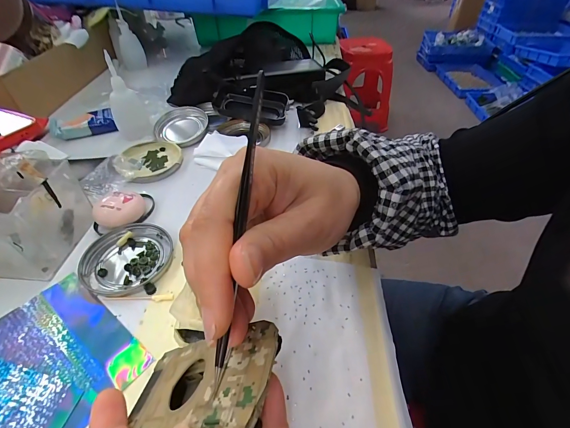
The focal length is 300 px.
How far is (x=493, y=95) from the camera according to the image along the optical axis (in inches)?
88.16

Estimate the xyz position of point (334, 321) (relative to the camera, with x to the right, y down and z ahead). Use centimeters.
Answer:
(4.0, 8.7, 24.1)

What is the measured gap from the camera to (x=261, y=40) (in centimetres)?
57.7

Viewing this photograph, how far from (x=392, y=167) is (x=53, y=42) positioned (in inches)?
23.92

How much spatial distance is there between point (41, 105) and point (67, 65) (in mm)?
102

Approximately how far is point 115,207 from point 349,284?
24.0 centimetres

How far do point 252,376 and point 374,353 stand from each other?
0.135 m

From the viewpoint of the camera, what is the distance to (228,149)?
397 millimetres

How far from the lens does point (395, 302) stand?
19.21 inches

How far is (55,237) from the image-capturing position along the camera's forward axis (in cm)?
27.9

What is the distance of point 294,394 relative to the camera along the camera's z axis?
20.4 centimetres

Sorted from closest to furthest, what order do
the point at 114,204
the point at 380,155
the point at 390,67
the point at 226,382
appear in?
the point at 226,382
the point at 380,155
the point at 114,204
the point at 390,67

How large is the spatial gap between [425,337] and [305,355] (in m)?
0.279

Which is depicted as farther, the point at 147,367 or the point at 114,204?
the point at 114,204

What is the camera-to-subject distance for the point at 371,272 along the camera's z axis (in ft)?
0.890

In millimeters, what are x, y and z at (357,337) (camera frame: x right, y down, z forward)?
(57, 96, 232)

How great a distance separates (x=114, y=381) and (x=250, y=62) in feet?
1.990

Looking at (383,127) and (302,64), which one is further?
(383,127)

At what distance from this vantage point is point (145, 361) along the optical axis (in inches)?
8.63

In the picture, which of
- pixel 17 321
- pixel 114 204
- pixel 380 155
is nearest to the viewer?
pixel 380 155

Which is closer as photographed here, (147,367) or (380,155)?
(380,155)

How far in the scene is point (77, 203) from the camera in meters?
0.312

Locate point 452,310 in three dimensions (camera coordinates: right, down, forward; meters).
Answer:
(0.245, 0.140, 0.432)
